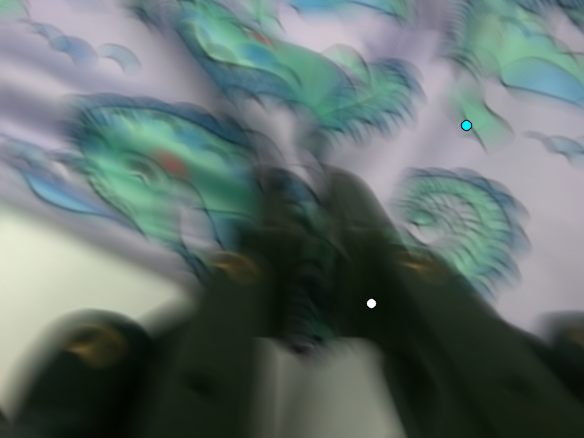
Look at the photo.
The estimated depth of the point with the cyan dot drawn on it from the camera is 12.1 centimetres.
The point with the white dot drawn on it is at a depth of 8.1 centimetres.
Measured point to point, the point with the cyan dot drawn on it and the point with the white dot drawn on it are 7.1 centimetres apart.
